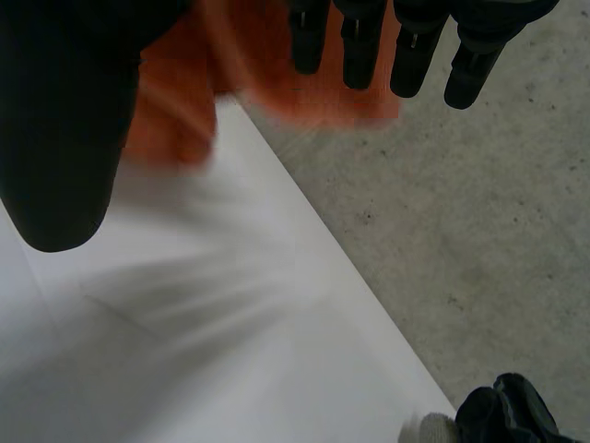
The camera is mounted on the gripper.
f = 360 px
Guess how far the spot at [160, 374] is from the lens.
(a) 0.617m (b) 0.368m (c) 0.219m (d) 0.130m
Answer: (c) 0.219m
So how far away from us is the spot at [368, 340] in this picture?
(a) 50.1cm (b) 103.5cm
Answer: (a) 50.1cm
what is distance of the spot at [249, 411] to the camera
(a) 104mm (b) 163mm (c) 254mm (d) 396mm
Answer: (c) 254mm
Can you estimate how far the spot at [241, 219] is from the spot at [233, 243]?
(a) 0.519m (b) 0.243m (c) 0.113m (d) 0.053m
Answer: (d) 0.053m
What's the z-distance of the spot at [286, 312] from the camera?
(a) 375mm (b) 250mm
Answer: (a) 375mm
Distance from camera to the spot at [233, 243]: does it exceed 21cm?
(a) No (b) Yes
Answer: (b) Yes
